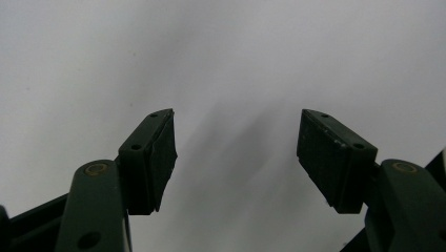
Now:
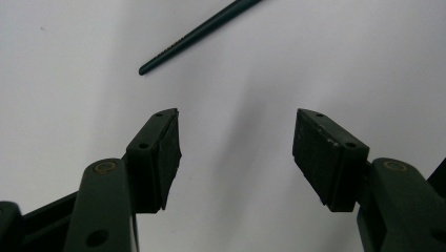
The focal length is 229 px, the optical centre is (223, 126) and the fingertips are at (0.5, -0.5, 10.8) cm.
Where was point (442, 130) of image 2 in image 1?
[442, 125]
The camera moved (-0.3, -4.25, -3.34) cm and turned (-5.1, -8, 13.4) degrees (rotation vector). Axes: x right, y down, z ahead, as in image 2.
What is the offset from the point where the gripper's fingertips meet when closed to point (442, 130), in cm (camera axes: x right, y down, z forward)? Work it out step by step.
In image 1: (442, 125)
Lens distortion: small
Without the rotation = (442, 125) rotated by (5.1, 8, -13.4) degrees = (507, 38)
Disparity in y = 38 - 130 = -92 px
Pixels from centre = 38 - 126 = -88 px
Depth = (focal length · move down - pixels from centre · move ahead) / disparity = (229 · (-4.25) - (-88) · (-3.34)) / (-92) = (-973.25 - 293.92) / (-92) = -1267.17 / (-92) = 13.8 cm
Right of the camera = (x - centre x) · depth / focal length = (442 - 223) · 13.8 / 229 = 13.2 cm
Down from the camera = (y - centre y) · depth / focal length = (130 - 126) · 13.8 / 229 = 0.2 cm
From the fingertips = (right, down, depth) - fingertips = (13.2, 0.2, 13.8) - (0.5, -0.5, 10.8) = (12.7, 0.7, 3.0) cm
Would closing now pinch that exact spot? no
